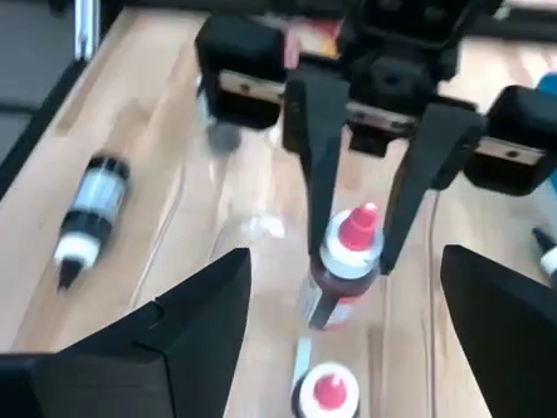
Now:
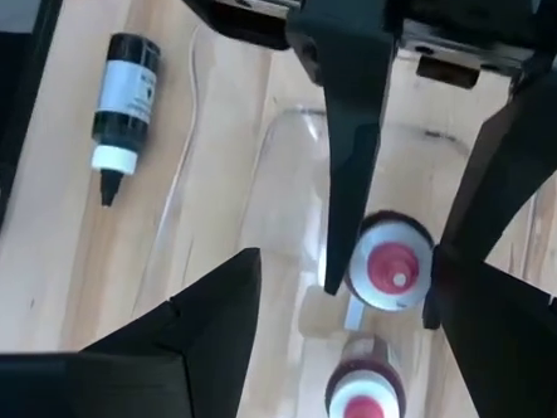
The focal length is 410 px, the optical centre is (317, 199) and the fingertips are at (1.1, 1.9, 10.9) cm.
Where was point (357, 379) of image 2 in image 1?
[324, 367]
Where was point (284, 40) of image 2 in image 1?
[276, 113]
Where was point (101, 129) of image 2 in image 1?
[69, 226]
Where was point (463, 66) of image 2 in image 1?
[380, 128]
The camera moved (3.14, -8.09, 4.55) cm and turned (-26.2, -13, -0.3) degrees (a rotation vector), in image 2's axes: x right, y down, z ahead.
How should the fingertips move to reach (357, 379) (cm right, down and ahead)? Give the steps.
Match in image 1: (324, 367)
Lens distortion: small
Without the rotation = (324, 367) rotated by (26.2, 13, 0.3) degrees = (416, 172)
Disparity in y = 172 − 379 = -207 px
Pixels from centre = 172 − 199 = -27 px
Depth = (focal length × move down − pixels from centre × move ahead) / disparity = (410 × (-8.09) − (-27) × 4.55) / (-207) = (-3316.9 − (-122.85)) / (-207) = -3194.05 / (-207) = 15.4 cm
Right of the camera = (x − centre x) × depth / focal length = (357 − 317) × 15.4 / 410 = 1.5 cm
Down from the camera = (y − centre y) × depth / focal length = (379 − 199) × 15.4 / 410 = 6.8 cm
Offset = (right, down, depth) − fingertips = (1.5, 6.8, 15.4) − (1.1, 1.9, 10.9) = (0.4, 4.9, 4.5) cm
If I closed now, would that point be between the fingertips? no
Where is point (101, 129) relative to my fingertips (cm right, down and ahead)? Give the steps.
Match in image 1: (69, 226)
Lens distortion: small
Without the rotation = (69, 226) rotated by (26.2, 13, 0.3) degrees = (171, 35)
Disparity in y = 35 − 129 = -94 px
Pixels from centre = 35 − 199 = -164 px
Depth = (focal length × move down − pixels from centre × move ahead) / disparity = (410 × (-8.09) − (-164) × 4.55) / (-94) = (-3316.9 − (-746.2)) / (-94) = -2570.7 / (-94) = 27.3 cm
Right of the camera ≈ -14.6 cm
Down from the camera ≈ -4.7 cm
Offset = (right, down, depth) − fingertips = (-14.6, -4.7, 27.3) − (1.1, 1.9, 10.9) = (-15.7, -6.6, 16.4) cm
If I closed now, would that point be between the fingertips? no
